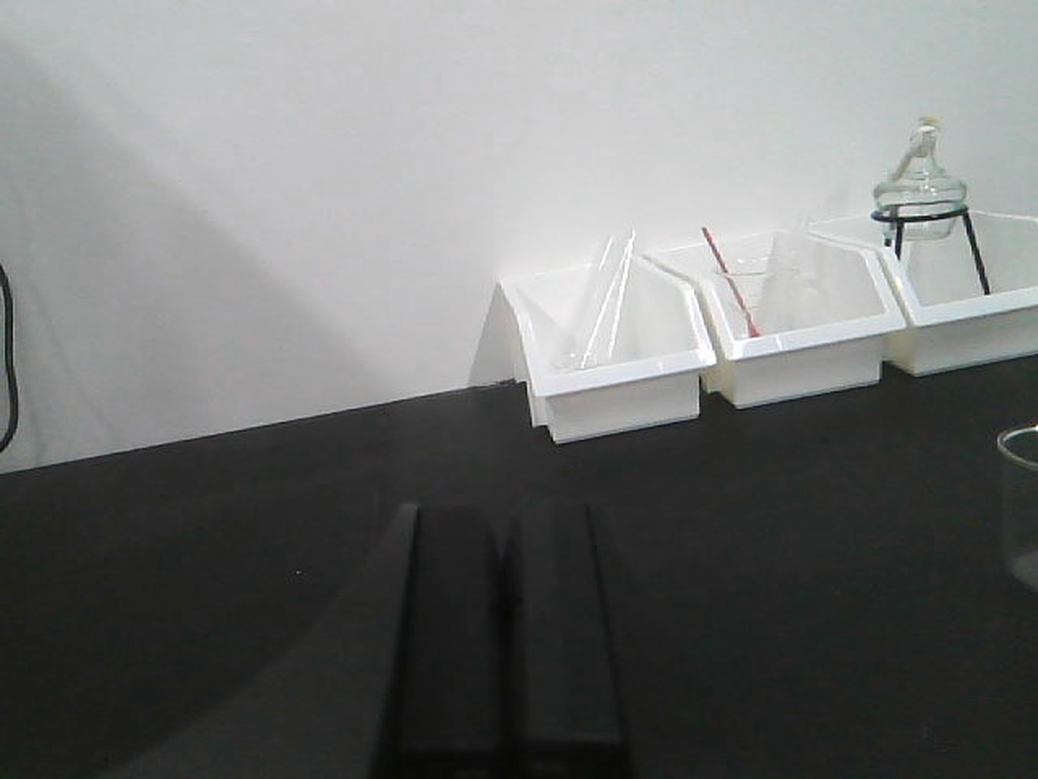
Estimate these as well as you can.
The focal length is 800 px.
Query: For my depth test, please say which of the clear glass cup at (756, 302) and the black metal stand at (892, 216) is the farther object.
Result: The clear glass cup is farther.
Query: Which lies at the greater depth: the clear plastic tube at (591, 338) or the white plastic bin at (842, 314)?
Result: the clear plastic tube
